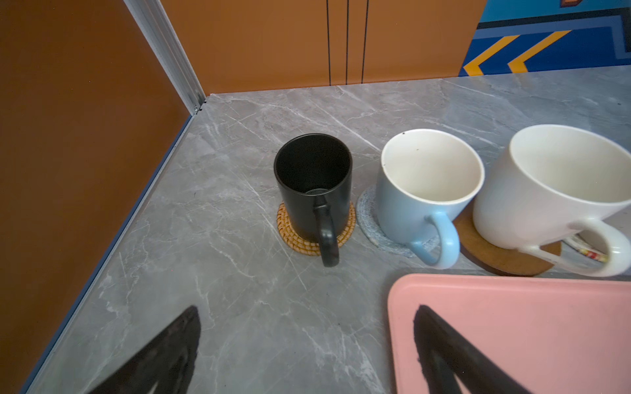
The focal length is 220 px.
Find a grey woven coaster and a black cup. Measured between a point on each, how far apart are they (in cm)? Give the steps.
Grey woven coaster: at (364, 209), depth ≈ 29.6 cm
Black cup: at (314, 160), depth ≈ 26.9 cm
Gap in the image plane ≈ 9.0 cm
Depth gap = 29.6 - 26.9 = 2.7 cm
Total distance = sqrt(gap in the image plane^2 + depth gap^2) = sqrt(9.0^2 + 2.7^2) = 9.4 cm
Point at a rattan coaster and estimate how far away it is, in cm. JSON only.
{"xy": [303, 247], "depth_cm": 27.8}
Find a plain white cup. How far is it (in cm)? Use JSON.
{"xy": [524, 212], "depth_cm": 18.9}
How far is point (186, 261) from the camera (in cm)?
29.2
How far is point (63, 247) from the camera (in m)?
0.302
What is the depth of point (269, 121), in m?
0.443
